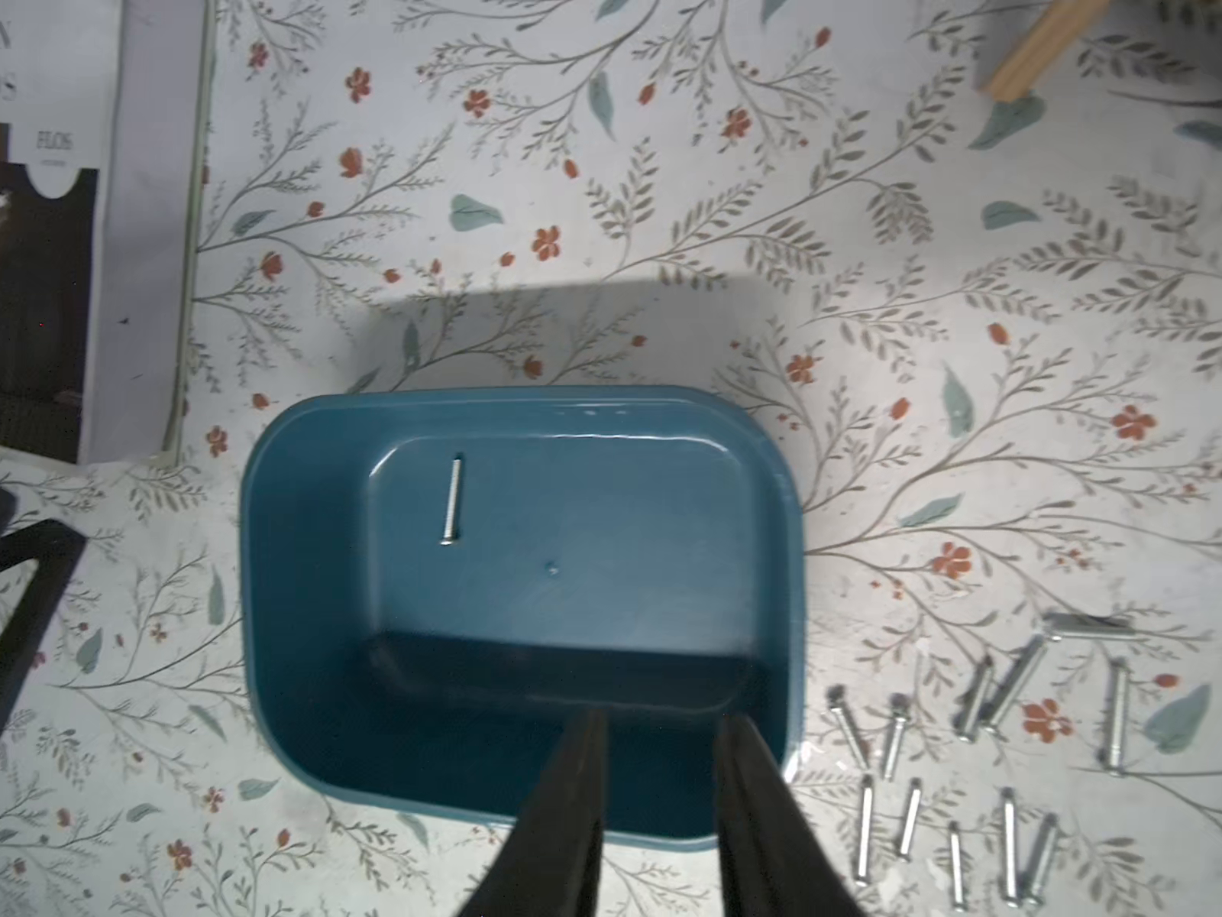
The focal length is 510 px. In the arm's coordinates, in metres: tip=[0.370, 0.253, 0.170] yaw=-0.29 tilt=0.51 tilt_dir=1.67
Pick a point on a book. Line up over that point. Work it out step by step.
Book: pixel (78, 78)
Spot straight below the gripper: (735, 560)
Offset right in the picture ≈ -0.354 m
Offset up in the picture ≈ 0.237 m
Picture right, in the arm's axes = (cos(yaw), sin(yaw)) = (cos(-0.29), sin(-0.29)) = (0.958, -0.286)
Picture up, in the arm's axes = (-sin(yaw), cos(yaw)) = (0.286, 0.958)
Move = offset right × picture right + offset up × picture up = -0.354 × (0.958, -0.286) + 0.237 × (0.286, 0.958) = (-0.271, 0.328) m
New position = tip + move = (0.370, 0.253) + (-0.271, 0.328) = (0.099, 0.581) m
Distance to move = √((-0.271)² + 0.328²) = 0.425 m
Already lined up (within 0.02 m)? 0.425 ≥ 0.02, so no
